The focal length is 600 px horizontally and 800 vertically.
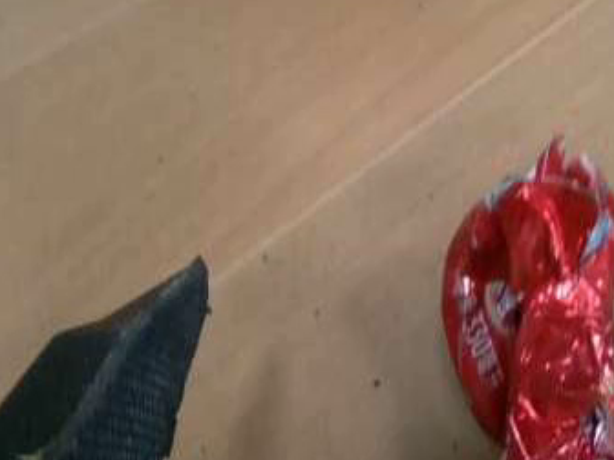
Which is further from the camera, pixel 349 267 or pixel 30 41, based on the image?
pixel 30 41

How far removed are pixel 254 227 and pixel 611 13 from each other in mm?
170

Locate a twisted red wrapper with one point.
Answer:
(560, 435)

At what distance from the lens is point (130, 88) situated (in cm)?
27.1

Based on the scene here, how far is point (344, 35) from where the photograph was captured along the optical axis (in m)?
0.266

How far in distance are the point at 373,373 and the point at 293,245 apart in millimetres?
49

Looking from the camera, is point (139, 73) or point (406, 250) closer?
point (406, 250)

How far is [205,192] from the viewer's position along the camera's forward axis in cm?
23.0

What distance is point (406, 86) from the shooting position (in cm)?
24.2

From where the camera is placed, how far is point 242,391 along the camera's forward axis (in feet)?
0.603

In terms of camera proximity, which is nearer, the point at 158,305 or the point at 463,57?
the point at 158,305

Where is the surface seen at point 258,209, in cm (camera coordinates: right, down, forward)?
(-1.6, -0.6, 22.2)

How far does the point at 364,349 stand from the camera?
18.3 cm

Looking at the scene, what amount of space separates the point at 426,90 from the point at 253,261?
0.090m

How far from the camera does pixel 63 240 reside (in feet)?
0.756

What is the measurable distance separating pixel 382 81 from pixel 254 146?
2.23 inches

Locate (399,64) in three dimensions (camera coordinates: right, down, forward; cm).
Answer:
(4.0, -5.3, 25.0)

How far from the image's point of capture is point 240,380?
0.186m
